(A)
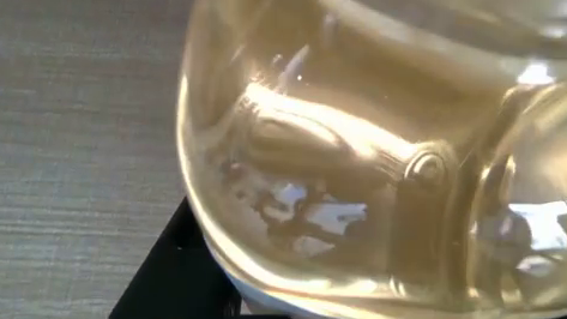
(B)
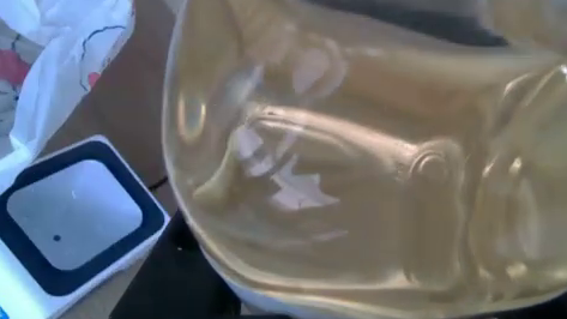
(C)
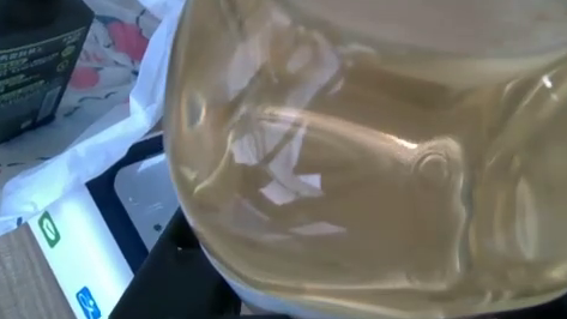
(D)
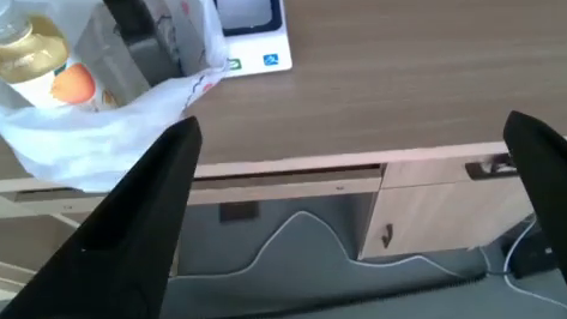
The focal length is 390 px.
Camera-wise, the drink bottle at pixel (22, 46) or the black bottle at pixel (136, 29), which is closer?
drink bottle
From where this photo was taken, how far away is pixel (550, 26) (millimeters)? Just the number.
487
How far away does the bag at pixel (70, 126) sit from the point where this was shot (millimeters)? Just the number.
390
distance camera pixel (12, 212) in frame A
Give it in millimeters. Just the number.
173
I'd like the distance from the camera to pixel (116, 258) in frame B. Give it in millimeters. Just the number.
277
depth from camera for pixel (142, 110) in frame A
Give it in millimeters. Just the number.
197
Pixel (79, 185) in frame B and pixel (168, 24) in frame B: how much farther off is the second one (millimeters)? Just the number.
279
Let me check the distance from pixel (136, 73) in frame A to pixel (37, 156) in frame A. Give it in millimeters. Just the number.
59
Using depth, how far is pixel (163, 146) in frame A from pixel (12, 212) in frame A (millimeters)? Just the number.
65
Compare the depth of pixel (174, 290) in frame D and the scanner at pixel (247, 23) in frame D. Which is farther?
pixel (174, 290) in frame D
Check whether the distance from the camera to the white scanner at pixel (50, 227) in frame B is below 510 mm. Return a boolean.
true
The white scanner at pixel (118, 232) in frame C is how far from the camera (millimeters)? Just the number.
203
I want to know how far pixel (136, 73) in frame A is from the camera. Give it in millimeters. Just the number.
206
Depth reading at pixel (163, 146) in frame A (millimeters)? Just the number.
189
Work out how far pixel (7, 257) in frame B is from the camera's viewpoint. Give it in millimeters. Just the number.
244
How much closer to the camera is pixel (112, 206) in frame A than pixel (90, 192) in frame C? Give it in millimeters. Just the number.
28
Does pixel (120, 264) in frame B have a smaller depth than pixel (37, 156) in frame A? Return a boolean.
false
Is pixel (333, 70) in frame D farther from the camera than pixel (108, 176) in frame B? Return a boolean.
true
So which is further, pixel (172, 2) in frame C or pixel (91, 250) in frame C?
pixel (172, 2) in frame C
